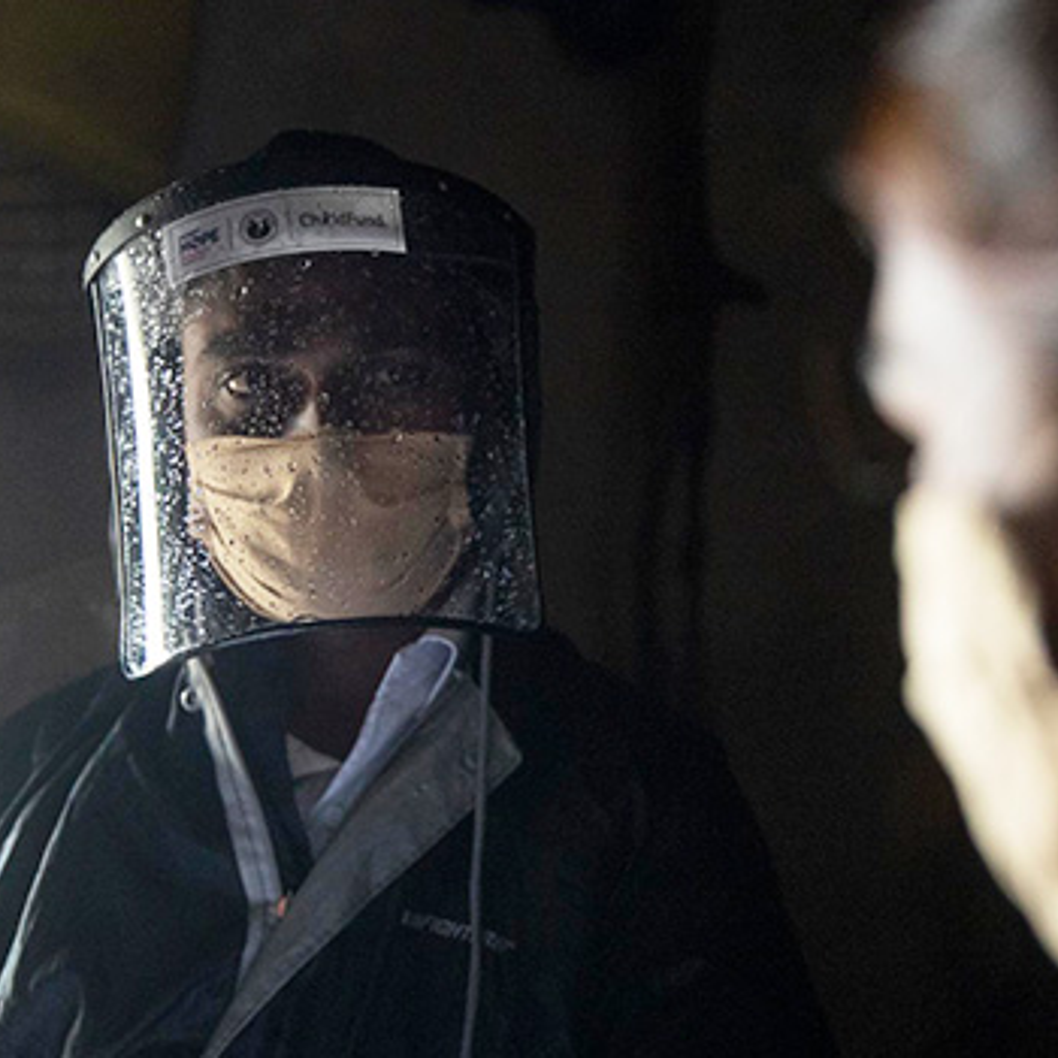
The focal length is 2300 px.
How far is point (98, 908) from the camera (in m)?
1.121
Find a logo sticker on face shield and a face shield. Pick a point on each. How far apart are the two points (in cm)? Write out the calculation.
Logo sticker on face shield: pixel (285, 228), depth ~ 114.4 cm
Face shield: pixel (318, 400), depth ~ 113.5 cm
Offset in the image plane ~ 8.8 cm
Depth offset = 114.4 - 113.5 = 0.9 cm
Total distance = sqrt(offset in the image plane**2 + depth offset**2) = sqrt(8.8**2 + 0.9**2) = 8.8 cm
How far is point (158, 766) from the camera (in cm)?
116.4
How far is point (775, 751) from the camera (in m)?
1.203
